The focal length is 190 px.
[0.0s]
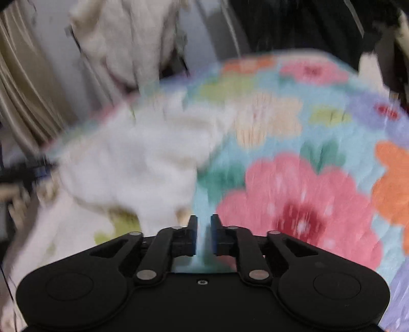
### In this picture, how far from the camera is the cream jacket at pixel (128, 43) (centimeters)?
~63.0 centimetres

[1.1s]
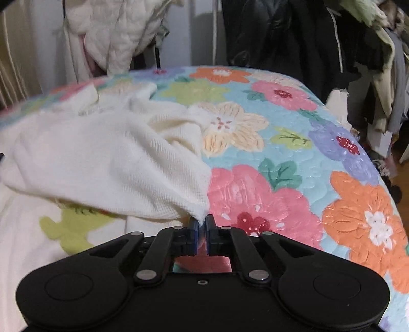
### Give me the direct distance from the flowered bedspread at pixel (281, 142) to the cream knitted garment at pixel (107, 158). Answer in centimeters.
~22.2 centimetres

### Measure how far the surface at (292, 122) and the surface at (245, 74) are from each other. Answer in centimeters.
~25.5 centimetres

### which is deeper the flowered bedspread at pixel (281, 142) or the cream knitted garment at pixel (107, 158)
The flowered bedspread

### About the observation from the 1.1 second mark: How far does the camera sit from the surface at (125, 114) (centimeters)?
~20.7 centimetres

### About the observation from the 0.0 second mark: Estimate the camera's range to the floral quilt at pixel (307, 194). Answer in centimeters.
~15.0 centimetres

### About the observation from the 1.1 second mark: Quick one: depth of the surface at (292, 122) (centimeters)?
~28.9 centimetres

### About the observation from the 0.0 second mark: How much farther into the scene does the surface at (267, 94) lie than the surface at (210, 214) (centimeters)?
~11.6 centimetres

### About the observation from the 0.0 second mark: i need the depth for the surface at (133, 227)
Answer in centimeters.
~18.3 centimetres

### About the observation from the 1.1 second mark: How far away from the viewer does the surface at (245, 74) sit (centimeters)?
~45.9 centimetres

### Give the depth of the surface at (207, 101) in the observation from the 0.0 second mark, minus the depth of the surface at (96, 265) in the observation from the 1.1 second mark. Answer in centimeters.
27.4 centimetres

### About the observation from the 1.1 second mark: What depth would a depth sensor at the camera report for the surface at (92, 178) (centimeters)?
~16.9 centimetres

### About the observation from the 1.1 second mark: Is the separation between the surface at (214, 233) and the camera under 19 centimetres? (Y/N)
Y

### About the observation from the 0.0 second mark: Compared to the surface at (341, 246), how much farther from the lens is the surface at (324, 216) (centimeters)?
~2.2 centimetres

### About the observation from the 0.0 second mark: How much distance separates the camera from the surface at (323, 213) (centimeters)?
~13.3 centimetres

